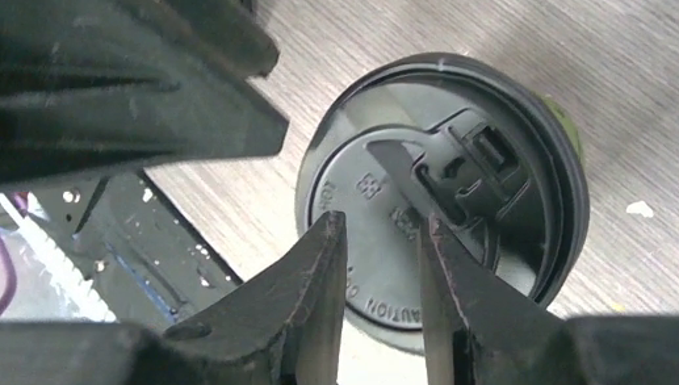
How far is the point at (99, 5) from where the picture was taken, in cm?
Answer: ~12.6 cm
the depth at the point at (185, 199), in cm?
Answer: ~37.6 cm
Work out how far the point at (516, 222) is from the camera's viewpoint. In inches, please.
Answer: ~5.7 in
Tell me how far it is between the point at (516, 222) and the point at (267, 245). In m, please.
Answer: ~0.223 m
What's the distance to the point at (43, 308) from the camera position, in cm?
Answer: ~47.8 cm
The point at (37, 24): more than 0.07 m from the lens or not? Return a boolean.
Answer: true
